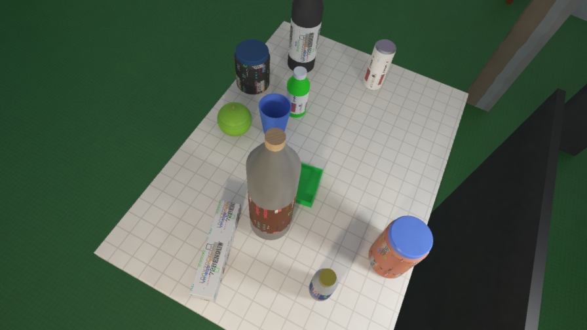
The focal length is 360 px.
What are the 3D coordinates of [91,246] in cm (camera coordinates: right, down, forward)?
(-78.6, 31.7, 140.6)

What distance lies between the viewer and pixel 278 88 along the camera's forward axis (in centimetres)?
96.5

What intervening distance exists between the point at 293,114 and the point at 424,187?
0.36 m

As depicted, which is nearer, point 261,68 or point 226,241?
point 226,241

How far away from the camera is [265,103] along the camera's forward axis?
843 millimetres

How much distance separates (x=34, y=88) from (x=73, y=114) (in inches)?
10.63

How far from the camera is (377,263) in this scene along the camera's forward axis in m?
0.70

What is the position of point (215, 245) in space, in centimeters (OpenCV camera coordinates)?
(-15.1, 15.6, 69.8)

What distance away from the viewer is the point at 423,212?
810 millimetres

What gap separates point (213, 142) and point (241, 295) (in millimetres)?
361

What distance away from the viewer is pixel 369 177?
0.85 meters

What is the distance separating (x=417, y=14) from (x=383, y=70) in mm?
1662

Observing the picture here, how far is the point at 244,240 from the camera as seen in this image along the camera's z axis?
746mm

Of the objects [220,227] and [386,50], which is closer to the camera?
[220,227]

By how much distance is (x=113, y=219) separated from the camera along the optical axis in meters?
1.47

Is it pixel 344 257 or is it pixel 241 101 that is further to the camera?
pixel 241 101

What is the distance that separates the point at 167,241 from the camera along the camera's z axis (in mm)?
733
